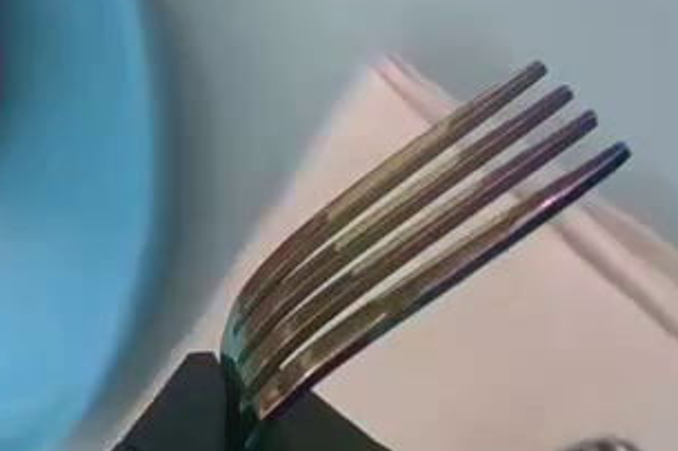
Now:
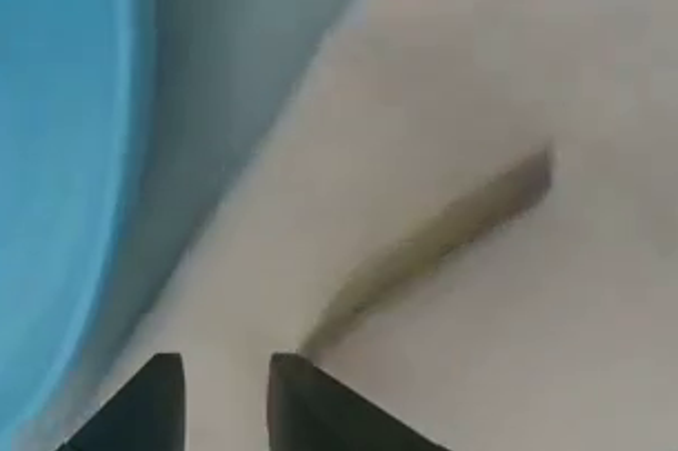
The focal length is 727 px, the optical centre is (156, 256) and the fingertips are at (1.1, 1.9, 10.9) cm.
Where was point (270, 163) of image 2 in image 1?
[243, 268]
